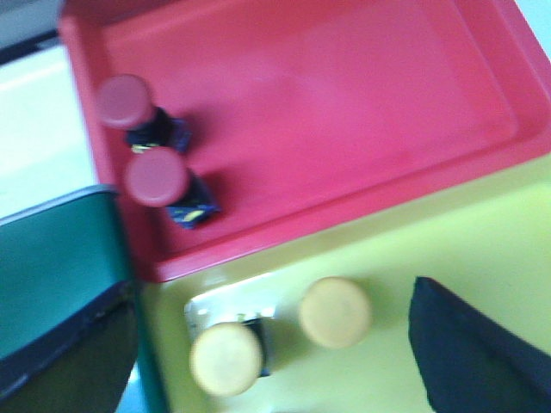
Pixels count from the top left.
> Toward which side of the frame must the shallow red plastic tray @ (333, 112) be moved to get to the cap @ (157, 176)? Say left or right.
Left.
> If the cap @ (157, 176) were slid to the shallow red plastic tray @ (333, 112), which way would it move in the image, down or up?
Up.
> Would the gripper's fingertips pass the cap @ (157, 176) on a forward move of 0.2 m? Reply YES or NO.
YES.
